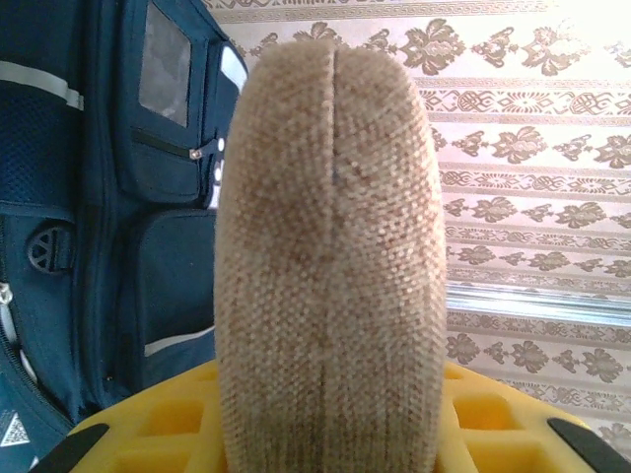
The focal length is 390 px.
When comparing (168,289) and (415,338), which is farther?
(168,289)

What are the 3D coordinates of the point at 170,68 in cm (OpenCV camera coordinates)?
(-12.5, -14.1, 31.9)

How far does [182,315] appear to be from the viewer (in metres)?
0.34

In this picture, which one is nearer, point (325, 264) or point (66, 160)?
point (325, 264)

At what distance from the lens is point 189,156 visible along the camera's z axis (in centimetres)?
35.9

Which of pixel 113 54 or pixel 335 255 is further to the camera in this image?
pixel 113 54

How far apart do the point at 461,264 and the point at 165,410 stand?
800 mm

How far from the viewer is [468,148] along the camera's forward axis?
0.56 m

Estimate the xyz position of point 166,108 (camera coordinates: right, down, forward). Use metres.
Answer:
(-0.127, -0.107, 0.317)

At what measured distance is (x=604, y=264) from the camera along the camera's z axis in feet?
2.36

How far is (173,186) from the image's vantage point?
333mm

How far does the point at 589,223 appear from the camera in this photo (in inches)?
25.06

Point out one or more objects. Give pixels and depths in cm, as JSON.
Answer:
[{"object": "pouch", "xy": [330, 266], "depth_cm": 5.2}, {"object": "bag", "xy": [108, 197], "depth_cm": 26.1}]

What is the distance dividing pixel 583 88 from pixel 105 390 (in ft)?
1.91

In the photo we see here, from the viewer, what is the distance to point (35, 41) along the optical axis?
21.4 centimetres

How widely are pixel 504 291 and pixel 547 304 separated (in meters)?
0.09

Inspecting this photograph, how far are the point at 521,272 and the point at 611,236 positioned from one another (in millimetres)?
174

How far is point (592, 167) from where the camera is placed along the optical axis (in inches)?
21.46
